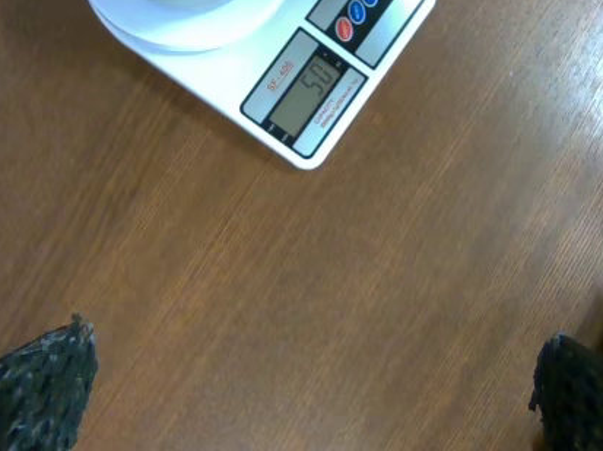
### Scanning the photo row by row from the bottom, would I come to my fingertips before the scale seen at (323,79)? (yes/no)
yes

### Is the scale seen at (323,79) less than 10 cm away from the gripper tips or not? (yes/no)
no

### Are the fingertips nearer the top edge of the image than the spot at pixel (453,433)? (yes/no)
yes

